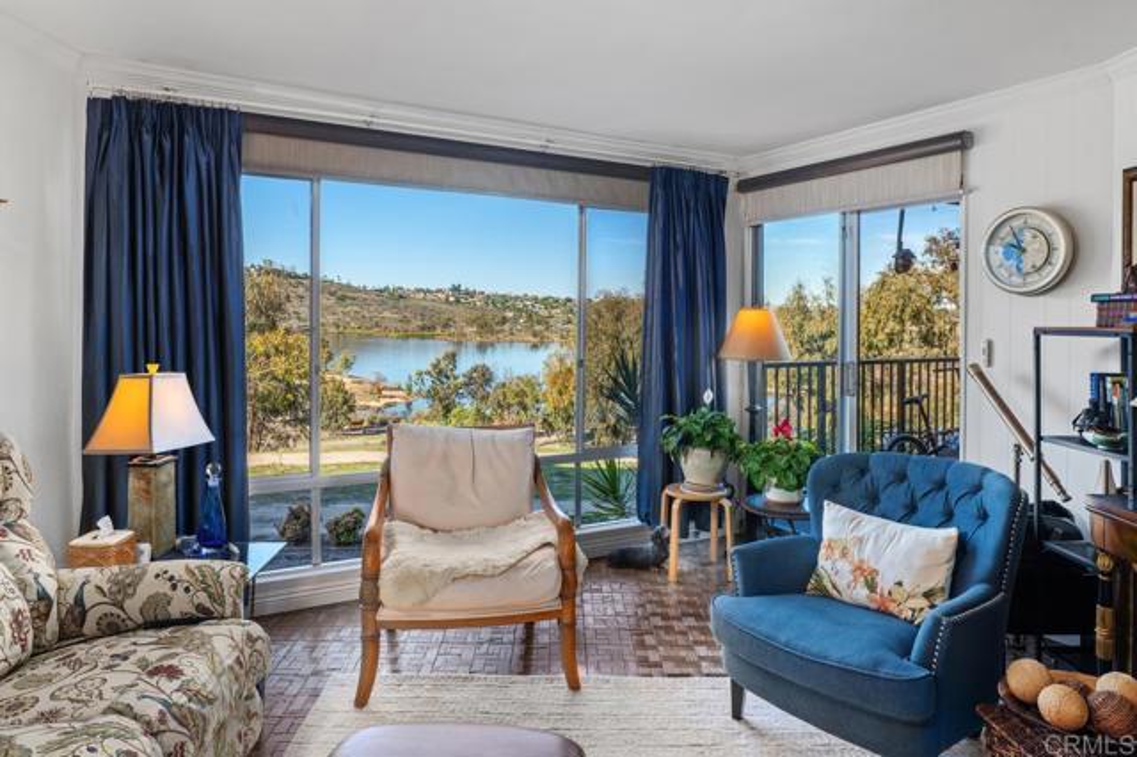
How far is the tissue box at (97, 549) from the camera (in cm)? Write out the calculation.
Edges: (66, 551), (137, 547)
Actual size ≈ 22.9 cm
Size in pixels = √((137 - 66)² + (551 - 547)²) = 71 px
Focal length ≈ 760 px
Depth = focal length × actual size / size in pixels = 760 × 22.9 / 71 = 245.1 cm
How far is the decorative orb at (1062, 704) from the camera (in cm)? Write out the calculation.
Edges: (1036, 707), (1088, 707)
Actual size ≈ 11.4 cm
Size in pixels = 1088 - 1036 = 52 px
Depth = focal length × actual size / size in pixels = 760 × 11.4 / 52 = 166.6 cm
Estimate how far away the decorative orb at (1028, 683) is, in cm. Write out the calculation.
Edges: (1005, 681), (1052, 681)
Actual size ≈ 11.2 cm
Size in pixels = 1052 - 1005 = 47 px
Depth = focal length × actual size / size in pixels = 760 × 11.2 / 47 = 181.1 cm
